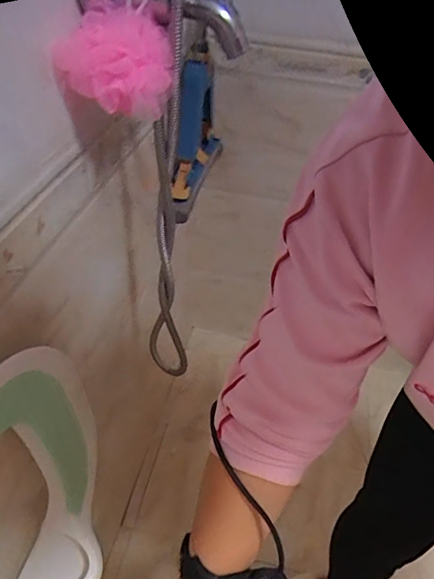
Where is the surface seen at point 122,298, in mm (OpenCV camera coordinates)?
(-164, 16, 768)

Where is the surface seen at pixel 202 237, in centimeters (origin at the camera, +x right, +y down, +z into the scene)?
(-4.2, -15.1, 127.8)

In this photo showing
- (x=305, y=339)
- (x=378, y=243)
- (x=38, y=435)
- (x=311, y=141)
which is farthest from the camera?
(x=311, y=141)

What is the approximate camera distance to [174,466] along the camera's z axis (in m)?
1.216

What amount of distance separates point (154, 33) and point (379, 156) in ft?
0.994

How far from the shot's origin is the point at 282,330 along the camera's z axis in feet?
1.084

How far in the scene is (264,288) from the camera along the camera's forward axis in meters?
1.554

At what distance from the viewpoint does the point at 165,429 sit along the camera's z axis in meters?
1.299

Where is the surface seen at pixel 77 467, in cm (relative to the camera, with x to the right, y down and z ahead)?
(-17.9, 22.8, 56.6)

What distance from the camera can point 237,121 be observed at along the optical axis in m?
1.081

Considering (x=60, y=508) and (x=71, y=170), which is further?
(x=60, y=508)

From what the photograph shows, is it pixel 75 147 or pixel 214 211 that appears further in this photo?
pixel 214 211

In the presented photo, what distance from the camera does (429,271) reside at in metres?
0.249

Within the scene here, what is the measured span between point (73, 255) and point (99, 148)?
141 mm

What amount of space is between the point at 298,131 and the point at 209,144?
21.8cm

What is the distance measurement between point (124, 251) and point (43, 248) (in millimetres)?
247

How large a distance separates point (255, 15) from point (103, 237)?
0.442 metres

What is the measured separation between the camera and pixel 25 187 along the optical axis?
1.385 ft

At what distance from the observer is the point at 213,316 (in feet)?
4.976

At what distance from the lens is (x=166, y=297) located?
724 mm

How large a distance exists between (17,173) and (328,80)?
2.630 feet

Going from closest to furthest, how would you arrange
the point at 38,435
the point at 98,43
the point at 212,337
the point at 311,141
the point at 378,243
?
the point at 378,243 < the point at 98,43 < the point at 38,435 < the point at 311,141 < the point at 212,337

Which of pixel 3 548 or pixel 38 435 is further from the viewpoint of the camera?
pixel 3 548
